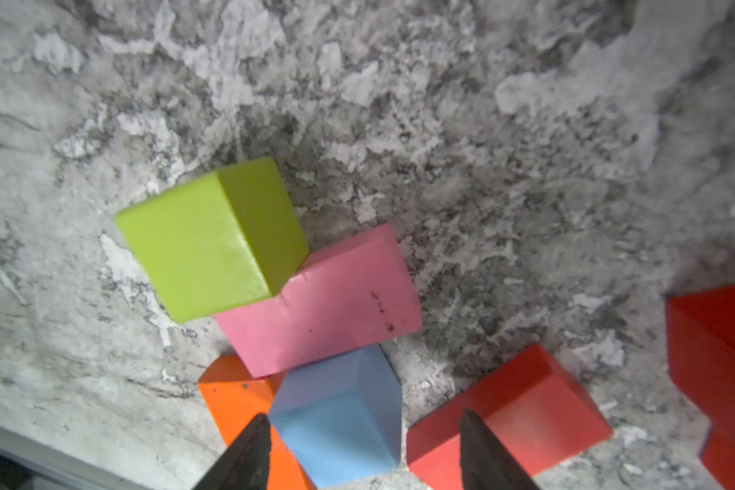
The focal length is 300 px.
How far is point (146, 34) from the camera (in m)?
0.086
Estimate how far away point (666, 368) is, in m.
0.098
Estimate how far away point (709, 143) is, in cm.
7.7
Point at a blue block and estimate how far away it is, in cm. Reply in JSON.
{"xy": [336, 405], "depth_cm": 8.6}
